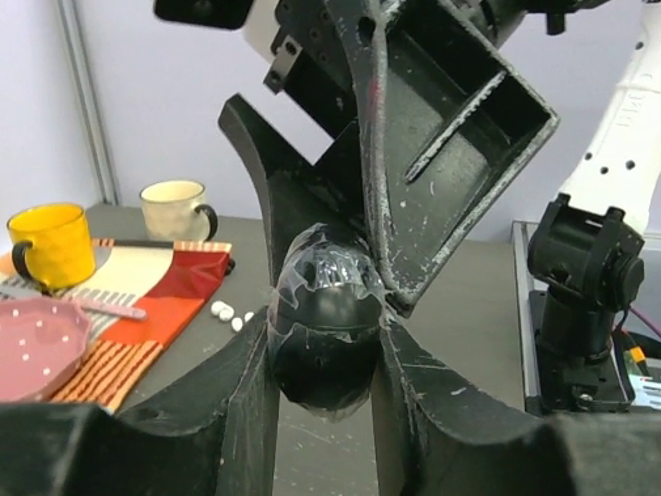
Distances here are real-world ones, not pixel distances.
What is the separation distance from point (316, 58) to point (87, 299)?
523mm

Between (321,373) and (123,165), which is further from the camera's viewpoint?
(123,165)

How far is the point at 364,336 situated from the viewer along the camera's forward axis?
0.113 m

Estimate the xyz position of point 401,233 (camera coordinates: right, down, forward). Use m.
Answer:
(0.020, -0.004, 0.145)

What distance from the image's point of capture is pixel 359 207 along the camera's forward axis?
0.240 meters

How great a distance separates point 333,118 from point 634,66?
333 mm

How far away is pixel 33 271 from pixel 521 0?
60.1cm

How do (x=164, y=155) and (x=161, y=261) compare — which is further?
(x=164, y=155)

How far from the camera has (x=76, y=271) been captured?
0.640 metres

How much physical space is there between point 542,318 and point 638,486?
51.0 centimetres

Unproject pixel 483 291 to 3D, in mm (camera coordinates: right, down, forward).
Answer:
(185, 52, 621)

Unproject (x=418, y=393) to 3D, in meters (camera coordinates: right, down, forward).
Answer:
(0.014, 0.023, 0.082)

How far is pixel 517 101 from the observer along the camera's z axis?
0.160 m

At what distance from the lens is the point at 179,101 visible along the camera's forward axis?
846 mm

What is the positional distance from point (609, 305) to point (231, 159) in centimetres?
62.2

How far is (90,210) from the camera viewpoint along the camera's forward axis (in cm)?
89.2

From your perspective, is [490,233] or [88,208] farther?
[88,208]

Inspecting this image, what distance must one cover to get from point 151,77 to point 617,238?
0.737 m

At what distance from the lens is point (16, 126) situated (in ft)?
2.517

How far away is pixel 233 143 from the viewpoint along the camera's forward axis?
0.247 m

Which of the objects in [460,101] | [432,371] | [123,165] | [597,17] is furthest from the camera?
[123,165]

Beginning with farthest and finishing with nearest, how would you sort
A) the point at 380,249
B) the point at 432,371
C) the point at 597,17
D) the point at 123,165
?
the point at 123,165 > the point at 597,17 > the point at 380,249 > the point at 432,371

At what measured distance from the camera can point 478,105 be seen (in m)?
0.164
